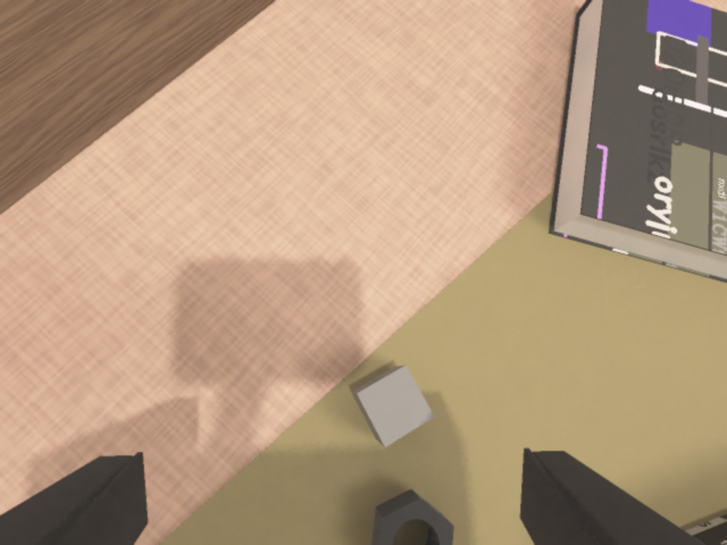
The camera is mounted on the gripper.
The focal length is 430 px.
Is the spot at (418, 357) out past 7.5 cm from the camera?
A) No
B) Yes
B
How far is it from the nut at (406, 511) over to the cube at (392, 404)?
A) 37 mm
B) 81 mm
A
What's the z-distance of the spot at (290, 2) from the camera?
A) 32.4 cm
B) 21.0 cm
B
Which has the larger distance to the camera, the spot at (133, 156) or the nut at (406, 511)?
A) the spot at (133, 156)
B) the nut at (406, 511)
A
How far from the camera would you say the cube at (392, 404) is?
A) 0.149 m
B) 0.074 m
A
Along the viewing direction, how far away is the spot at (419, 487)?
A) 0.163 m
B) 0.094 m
A
